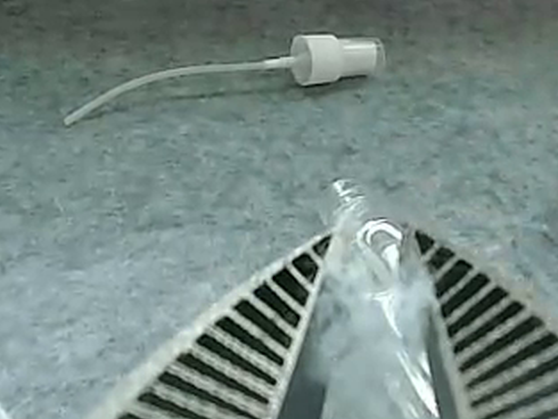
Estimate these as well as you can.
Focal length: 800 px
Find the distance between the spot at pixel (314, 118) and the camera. From the lens, the spot at pixel (314, 118) is about 14.0 inches away.
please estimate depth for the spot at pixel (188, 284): The spot at pixel (188, 284) lies at roughly 11.0 inches from the camera.
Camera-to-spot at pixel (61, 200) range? The camera is separated from the spot at pixel (61, 200) by 11.9 inches.
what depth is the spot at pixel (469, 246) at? From the lens, the spot at pixel (469, 246) is about 12.0 inches away.
